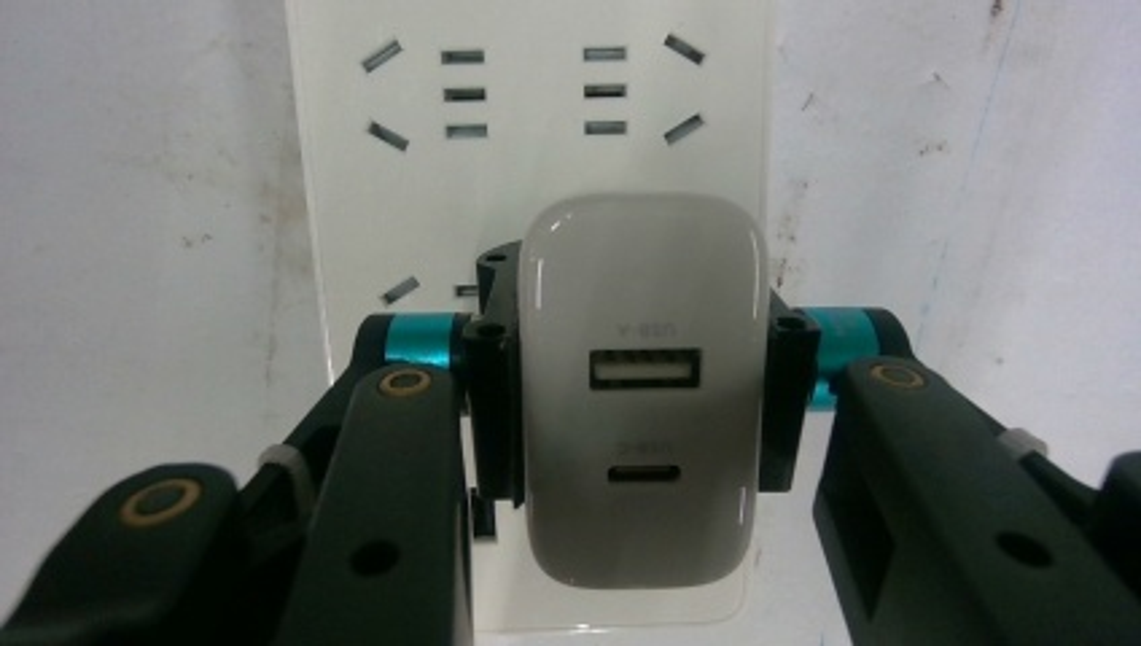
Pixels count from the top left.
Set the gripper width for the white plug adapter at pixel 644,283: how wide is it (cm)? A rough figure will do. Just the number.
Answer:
3
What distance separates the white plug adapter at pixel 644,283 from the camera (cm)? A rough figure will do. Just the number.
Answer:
8
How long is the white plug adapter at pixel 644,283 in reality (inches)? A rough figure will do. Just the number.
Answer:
2
